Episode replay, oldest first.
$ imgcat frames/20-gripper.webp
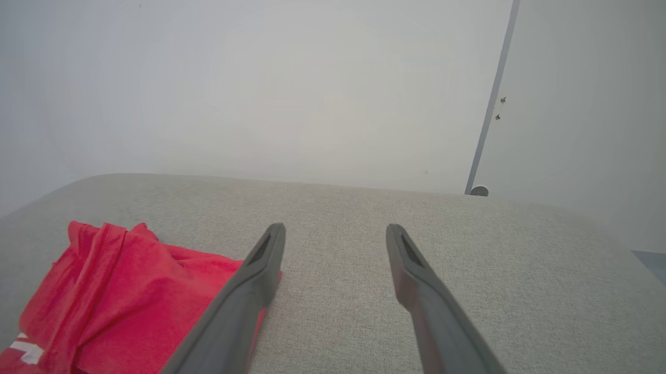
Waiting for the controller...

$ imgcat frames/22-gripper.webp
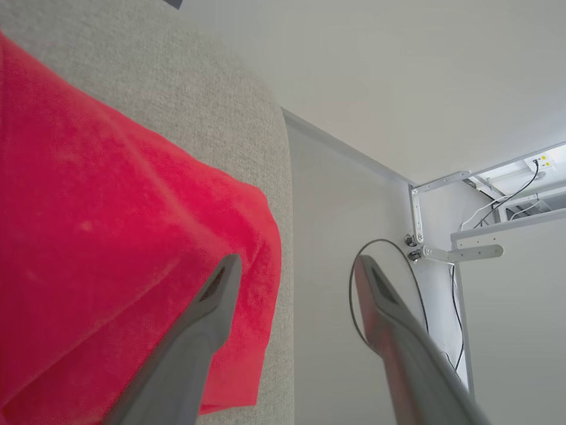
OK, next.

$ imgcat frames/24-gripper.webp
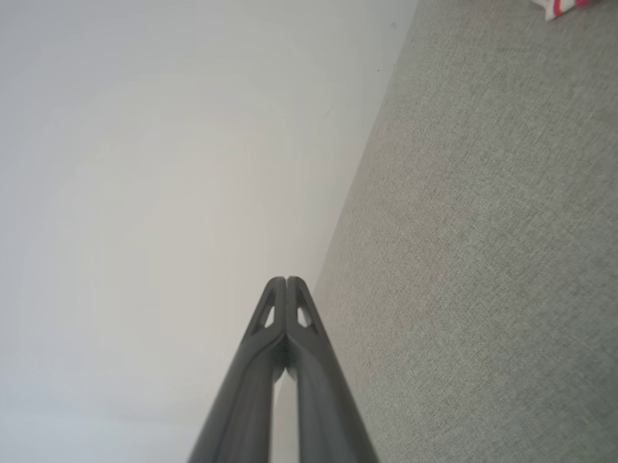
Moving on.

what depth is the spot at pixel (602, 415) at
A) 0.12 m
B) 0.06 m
A
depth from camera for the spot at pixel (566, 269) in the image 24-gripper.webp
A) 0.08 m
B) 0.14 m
B
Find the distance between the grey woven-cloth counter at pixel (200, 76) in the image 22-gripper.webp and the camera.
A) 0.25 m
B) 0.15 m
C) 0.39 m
A
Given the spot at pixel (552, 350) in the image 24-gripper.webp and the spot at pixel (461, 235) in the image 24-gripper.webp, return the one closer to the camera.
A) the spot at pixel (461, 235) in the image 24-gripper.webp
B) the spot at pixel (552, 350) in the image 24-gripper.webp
B
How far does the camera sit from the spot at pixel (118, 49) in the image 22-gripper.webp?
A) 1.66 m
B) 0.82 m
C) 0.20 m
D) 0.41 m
C
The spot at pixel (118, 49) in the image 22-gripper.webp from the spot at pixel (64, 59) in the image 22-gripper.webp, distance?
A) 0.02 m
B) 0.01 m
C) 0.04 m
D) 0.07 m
C
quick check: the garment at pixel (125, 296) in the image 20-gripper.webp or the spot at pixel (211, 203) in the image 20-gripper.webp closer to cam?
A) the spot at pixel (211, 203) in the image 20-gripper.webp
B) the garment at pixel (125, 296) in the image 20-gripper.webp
B
